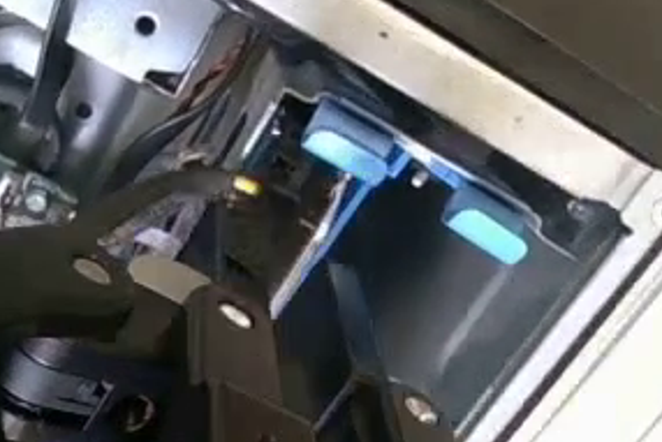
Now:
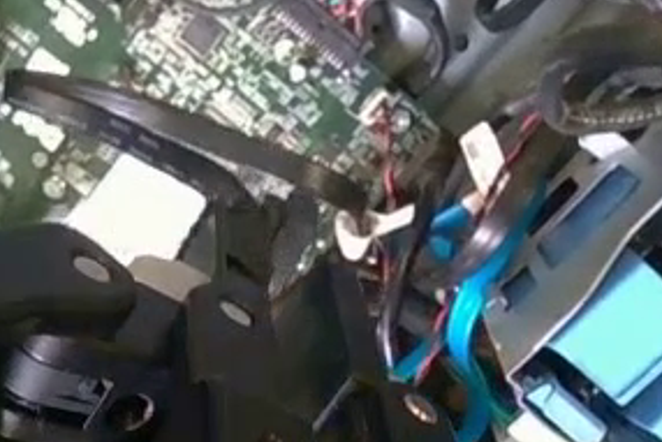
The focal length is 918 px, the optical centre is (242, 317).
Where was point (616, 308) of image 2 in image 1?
hidden
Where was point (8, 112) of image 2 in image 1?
out of view
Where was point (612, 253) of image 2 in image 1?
hidden
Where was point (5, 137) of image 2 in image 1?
out of view
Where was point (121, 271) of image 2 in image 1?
on the gripper
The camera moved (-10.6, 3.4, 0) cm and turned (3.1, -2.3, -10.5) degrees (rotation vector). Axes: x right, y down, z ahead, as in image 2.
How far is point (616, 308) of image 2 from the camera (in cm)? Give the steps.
In image 1: hidden, so can't triangulate
Depth ≈ 19.7 cm
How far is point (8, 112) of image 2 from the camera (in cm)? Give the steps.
In image 1: out of view, so can't triangulate
Depth ≈ 32.9 cm
